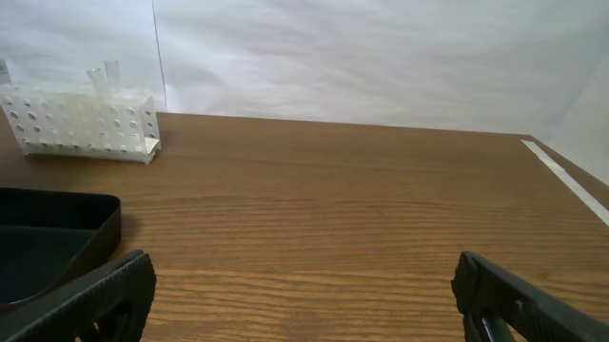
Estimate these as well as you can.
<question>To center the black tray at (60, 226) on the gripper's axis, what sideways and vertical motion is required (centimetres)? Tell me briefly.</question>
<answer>Move 27 centimeters left and 14 centimeters down.</answer>
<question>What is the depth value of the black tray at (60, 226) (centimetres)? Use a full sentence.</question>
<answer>The distance from the camera to the black tray comes out to 34 centimeters.</answer>
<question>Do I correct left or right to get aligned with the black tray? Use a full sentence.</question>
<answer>For alignment with the black tray, the direction of travel is left.</answer>
